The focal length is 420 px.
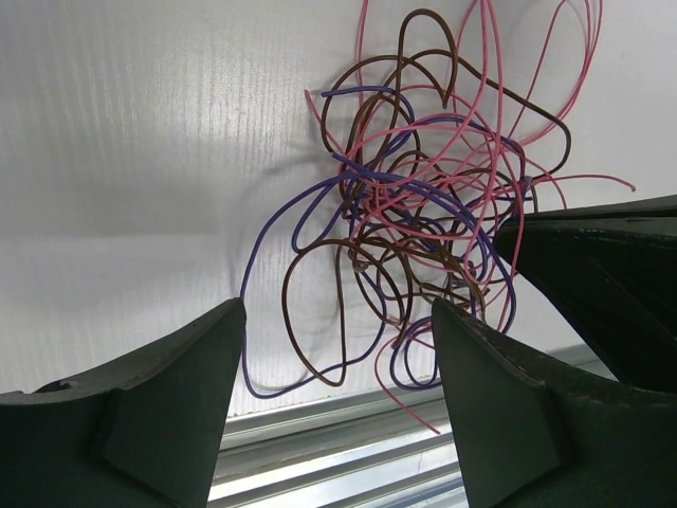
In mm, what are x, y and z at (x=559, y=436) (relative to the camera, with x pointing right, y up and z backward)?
(36, -27, -62)

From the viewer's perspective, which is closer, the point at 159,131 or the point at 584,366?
the point at 159,131

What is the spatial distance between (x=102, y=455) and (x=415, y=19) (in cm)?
18.5

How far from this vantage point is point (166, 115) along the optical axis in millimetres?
148

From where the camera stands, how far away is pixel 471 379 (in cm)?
10.5

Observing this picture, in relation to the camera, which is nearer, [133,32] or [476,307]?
[133,32]

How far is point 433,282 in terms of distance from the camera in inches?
8.86

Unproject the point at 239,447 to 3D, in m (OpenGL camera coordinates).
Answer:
(-0.045, -0.098, -0.218)

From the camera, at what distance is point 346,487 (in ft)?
0.838

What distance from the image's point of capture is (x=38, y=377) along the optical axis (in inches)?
6.40

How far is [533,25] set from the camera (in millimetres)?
194

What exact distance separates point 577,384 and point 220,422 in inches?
3.77

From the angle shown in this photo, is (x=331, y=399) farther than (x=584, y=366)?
No

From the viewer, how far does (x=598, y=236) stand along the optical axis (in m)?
0.130

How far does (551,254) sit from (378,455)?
0.173 meters

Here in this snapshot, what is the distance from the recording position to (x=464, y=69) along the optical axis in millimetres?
187

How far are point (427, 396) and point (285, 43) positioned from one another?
0.214 meters

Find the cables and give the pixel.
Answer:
(423,211)
